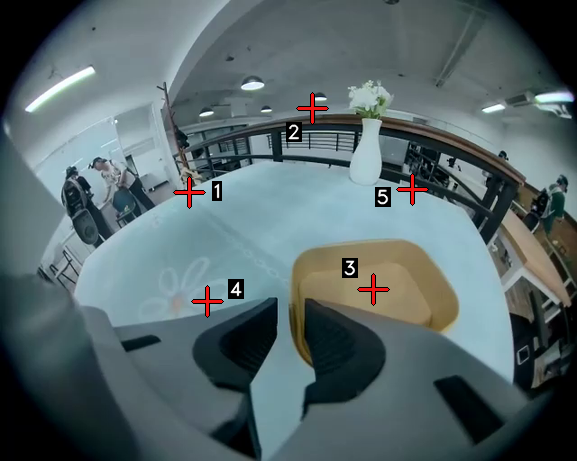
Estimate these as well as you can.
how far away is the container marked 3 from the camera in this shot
about 135 millimeters
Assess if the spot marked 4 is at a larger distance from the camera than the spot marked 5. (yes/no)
no
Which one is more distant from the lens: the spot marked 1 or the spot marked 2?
the spot marked 2
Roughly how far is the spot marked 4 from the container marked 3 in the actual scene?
about 199 millimeters
